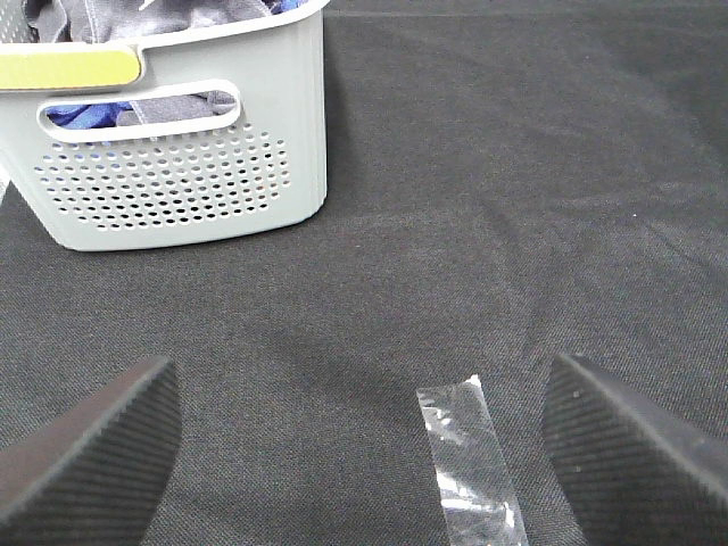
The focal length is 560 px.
Report the depth value at the towel near [160, 17]. Reply in plain English.
Depth: 18.4 inches.
Distance of the yellow-green label near [68, 68] from the lens? Reply in plain English.
I'd say 12.3 inches.
How far into the scene is the spot at [81, 146], counting from the camera? Reply in plain English.
The depth is 14.3 inches.
